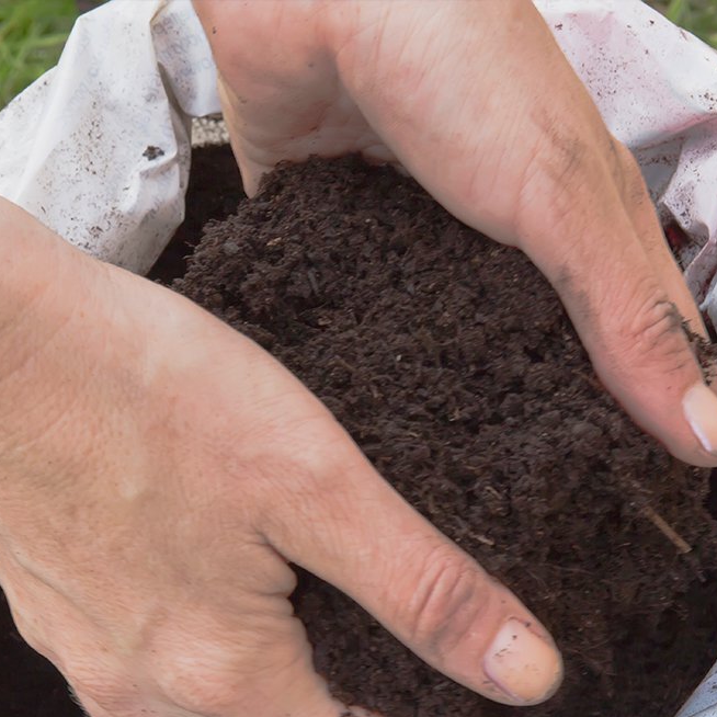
**Question:** I'd like the distance from the camera to the clump of soil at (455, 442).
**Answer:** 32.4 cm

**Question:** I'd like the distance from the camera to pixel (211, 452).
**Answer:** 31.2 cm

**Question:** I'd like the distance from the camera to pixel (484, 326).
**Answer:** 33.1 cm

**Question:** I'd like the distance from the camera to pixel (134, 401).
**Answer:** 31.4 cm

**Question:** I'd like the distance from the camera to pixel (288, 629).
**Answer:** 32.7 cm

**Question:** Pixel (288, 629) from the clump of soil at (455, 442), distance?
**Answer:** 5.0 cm

**Question:** Measure pixel (211, 452) to pixel (484, 326), straight line.
**Answer:** 6.3 cm

